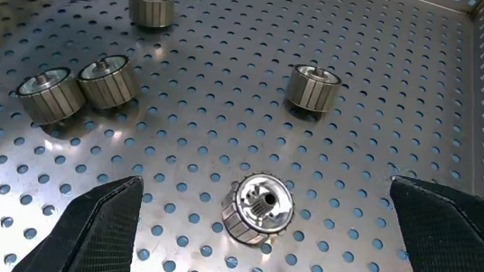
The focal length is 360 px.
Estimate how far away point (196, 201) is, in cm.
20.7
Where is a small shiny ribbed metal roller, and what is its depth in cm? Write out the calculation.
Location: (312, 90)
Opposite edges: (290, 79), (335, 97)
Size in the image = √((335 − 290)² + (97 − 79)²) = 48 px
Real size ≈ 3.3 cm
Distance from the camera = focal length × real size / size in the image = 360 × 3.3 / 48 = 24.8 cm
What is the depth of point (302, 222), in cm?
20.7
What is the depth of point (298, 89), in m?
0.24
